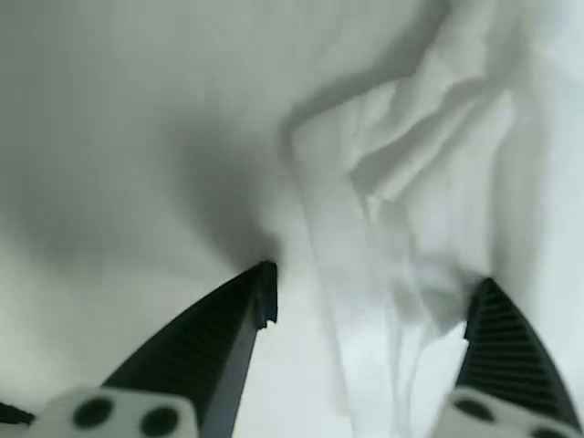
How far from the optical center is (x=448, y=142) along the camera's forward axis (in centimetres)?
10.6

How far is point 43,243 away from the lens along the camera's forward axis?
124mm

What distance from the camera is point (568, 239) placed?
0.378 feet

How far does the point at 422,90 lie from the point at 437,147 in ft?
0.050

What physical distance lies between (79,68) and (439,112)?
0.088 meters

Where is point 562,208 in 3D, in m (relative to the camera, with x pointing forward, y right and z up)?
(0.111, 0.074, 0.001)

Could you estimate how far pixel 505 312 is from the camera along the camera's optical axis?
0.105 meters

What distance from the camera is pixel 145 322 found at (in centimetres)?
13.6

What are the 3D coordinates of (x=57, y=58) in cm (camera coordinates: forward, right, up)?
(10.0, -5.5, 3.7)

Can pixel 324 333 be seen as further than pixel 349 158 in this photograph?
Yes

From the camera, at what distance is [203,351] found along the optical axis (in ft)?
0.302

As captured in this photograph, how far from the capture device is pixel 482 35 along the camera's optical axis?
0.310 ft

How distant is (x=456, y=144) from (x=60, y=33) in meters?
0.099

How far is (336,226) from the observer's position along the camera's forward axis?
11.7 centimetres

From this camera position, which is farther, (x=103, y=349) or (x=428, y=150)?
(x=103, y=349)

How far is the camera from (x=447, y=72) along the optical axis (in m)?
0.099

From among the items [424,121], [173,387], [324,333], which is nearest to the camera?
[173,387]

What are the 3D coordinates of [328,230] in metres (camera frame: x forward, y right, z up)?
(0.118, 0.012, -0.005)

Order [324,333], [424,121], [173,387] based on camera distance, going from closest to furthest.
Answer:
[173,387] → [424,121] → [324,333]

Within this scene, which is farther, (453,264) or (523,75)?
(453,264)

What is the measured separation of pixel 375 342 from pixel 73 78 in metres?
0.116

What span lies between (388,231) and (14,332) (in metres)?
0.128

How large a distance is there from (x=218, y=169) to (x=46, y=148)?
0.045m
